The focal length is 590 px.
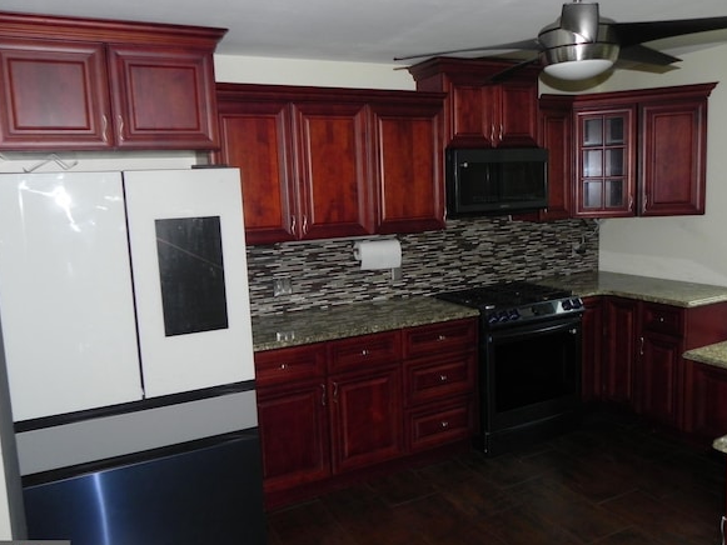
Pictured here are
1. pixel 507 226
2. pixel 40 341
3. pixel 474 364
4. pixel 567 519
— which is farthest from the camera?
pixel 507 226

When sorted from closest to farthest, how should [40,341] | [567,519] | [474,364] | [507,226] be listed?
[40,341], [567,519], [474,364], [507,226]

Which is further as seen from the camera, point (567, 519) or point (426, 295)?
point (426, 295)

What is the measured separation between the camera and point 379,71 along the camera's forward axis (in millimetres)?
3665

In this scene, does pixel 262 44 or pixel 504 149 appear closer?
pixel 262 44

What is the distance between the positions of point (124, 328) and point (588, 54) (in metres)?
1.94

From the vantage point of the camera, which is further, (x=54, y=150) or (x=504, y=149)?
(x=504, y=149)

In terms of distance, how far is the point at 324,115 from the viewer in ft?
10.5

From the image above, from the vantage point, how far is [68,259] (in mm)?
2262

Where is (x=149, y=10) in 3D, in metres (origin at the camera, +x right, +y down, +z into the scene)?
(-0.87, -1.06, 2.40)

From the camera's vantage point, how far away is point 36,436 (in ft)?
7.51

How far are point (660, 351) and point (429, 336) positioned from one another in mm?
1489

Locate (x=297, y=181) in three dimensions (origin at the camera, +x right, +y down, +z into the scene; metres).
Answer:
(-0.36, -0.49, 3.17)

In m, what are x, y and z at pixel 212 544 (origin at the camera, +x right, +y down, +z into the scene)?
(-0.66, 1.18, 2.58)

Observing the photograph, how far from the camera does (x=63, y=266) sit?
2.26 metres

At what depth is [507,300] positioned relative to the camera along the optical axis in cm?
358

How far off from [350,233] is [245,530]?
1608 millimetres

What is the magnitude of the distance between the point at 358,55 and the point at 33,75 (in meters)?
1.70

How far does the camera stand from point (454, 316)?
11.1 feet

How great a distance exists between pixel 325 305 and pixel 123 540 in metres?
1.67

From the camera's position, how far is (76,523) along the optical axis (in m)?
2.35

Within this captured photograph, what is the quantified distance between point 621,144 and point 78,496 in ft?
12.2

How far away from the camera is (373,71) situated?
12.0 ft
